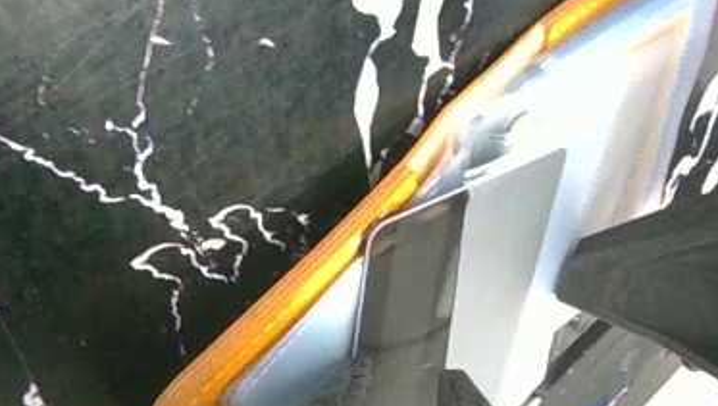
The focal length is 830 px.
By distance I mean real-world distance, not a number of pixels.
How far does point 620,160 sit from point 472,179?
0.184 ft

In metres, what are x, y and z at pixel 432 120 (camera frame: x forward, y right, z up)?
(0.152, 0.013, 0.015)

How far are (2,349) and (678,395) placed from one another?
1.596 feet

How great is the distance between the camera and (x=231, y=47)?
0.358ft

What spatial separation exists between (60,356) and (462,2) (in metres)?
0.083

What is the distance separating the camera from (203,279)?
128 mm

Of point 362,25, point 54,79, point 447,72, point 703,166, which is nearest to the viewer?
point 54,79

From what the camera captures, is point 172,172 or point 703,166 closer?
point 172,172

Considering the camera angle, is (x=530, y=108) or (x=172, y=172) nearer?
(x=172, y=172)

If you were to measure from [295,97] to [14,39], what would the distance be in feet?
0.142

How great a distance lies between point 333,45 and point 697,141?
0.193 metres

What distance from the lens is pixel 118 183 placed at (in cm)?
10.7

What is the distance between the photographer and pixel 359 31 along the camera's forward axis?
0.412 feet

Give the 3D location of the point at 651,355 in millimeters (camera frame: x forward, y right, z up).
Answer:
(394, 143, -74)

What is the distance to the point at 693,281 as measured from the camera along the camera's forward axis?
0.186 meters

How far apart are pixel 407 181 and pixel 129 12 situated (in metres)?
0.062

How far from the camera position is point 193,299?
128 mm

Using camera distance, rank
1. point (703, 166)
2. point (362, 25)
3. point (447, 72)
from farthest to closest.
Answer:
point (703, 166) > point (447, 72) > point (362, 25)

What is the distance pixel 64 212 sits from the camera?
0.337 feet

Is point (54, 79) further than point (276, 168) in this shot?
No

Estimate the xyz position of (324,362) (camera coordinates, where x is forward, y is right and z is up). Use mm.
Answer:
(149, -6, -29)

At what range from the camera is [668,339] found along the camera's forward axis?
0.196 meters

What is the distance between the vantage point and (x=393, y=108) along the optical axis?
0.141 meters
